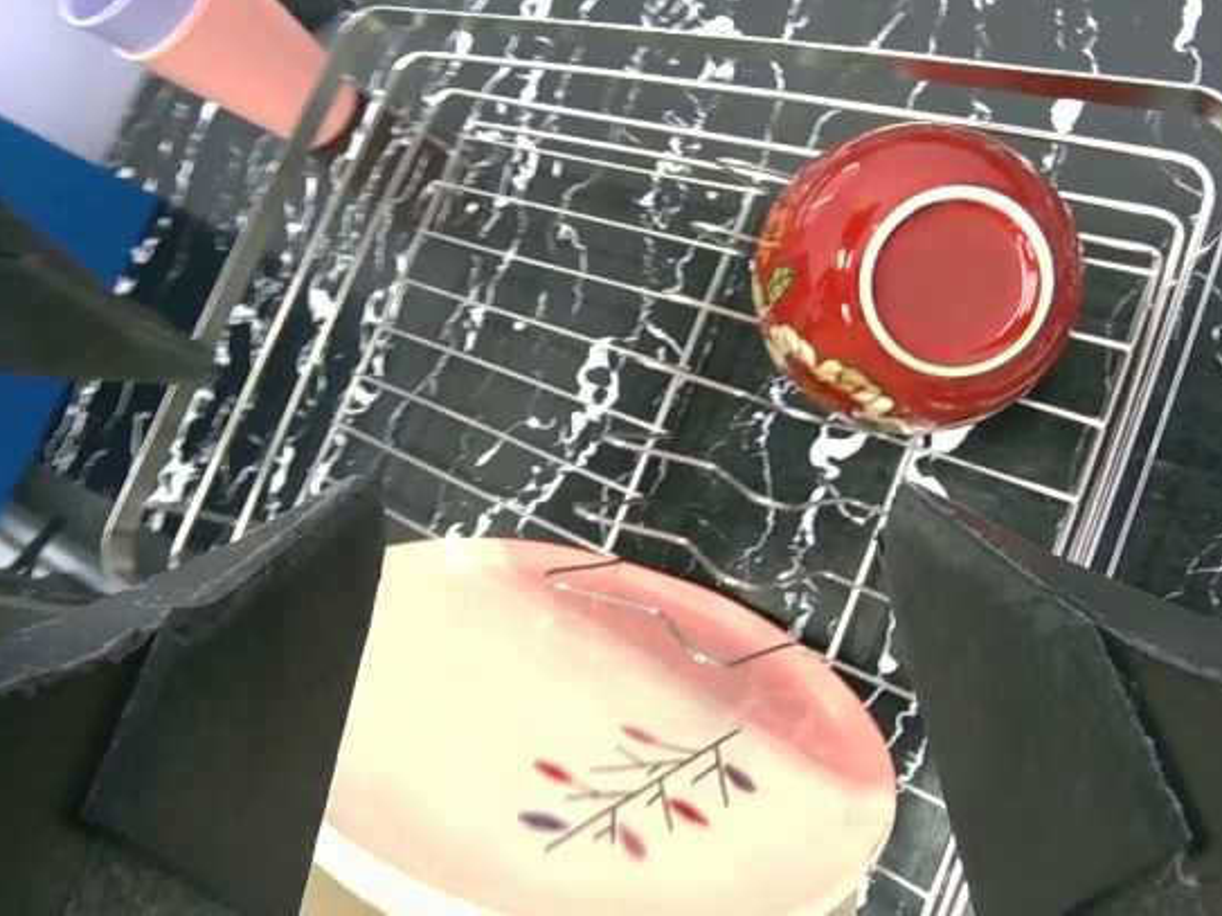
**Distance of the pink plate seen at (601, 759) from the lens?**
26.2 centimeters

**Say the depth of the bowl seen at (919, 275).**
27.3 centimeters

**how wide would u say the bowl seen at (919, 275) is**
10.8 centimeters

